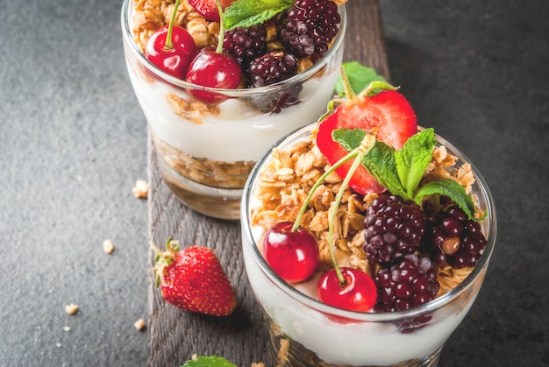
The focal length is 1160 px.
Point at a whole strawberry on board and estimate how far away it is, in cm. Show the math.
Position in the image: (193, 279)
Edge pixels: (151, 246), (232, 310)
Apparent size = √((232 − 151)² + (310 − 246)²) = 103 px
True size ≈ 3.8 cm
Distance = focal length × true size ÷ apparent size = 1160 × 3.8 ÷ 103 = 42.8 cm
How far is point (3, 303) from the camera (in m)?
0.469
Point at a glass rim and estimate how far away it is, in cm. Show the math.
Position in the image: (354, 314)
Edge pixels: (242, 233), (489, 256)
Apparent size = √((489 − 242)² + (256 − 233)²) = 248 px
True size ≈ 7.5 cm
Distance = focal length × true size ÷ apparent size = 1160 × 7.5 ÷ 248 = 35.1 cm
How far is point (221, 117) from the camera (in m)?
0.414
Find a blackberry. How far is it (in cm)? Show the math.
Position in the image: (392, 229)
Edge pixels: (375, 263), (406, 201)
Apparent size = √((406 − 375)² + (263 − 201)²) = 69 px
True size ≈ 2.0 cm
Distance = focal length × true size ÷ apparent size = 1160 × 2.0 ÷ 69 = 33.6 cm
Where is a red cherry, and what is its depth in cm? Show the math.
Position in the image: (290, 252)
Edge pixels: (270, 229), (311, 275)
Apparent size = √((311 − 270)² + (275 − 229)²) = 62 px
True size ≈ 1.9 cm
Distance = focal length × true size ÷ apparent size = 1160 × 1.9 ÷ 62 = 35.5 cm
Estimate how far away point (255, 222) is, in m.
0.376
